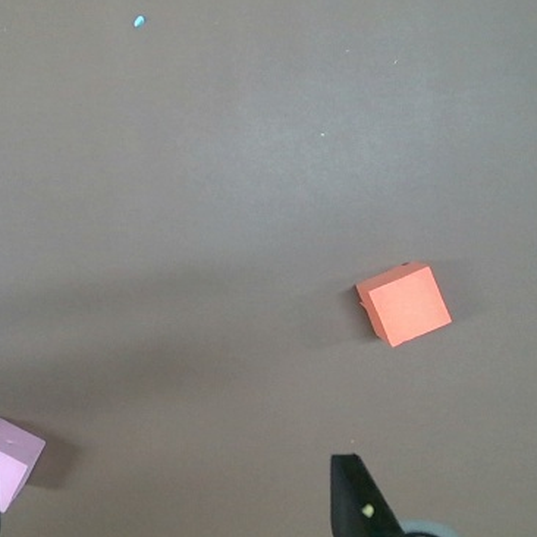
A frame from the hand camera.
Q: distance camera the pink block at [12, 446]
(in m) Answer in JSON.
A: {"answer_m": 0.592}
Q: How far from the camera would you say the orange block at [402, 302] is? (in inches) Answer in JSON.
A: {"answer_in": 21.1}
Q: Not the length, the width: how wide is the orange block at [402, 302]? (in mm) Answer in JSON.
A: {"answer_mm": 68}
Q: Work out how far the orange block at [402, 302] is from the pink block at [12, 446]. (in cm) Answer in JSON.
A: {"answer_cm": 42.2}
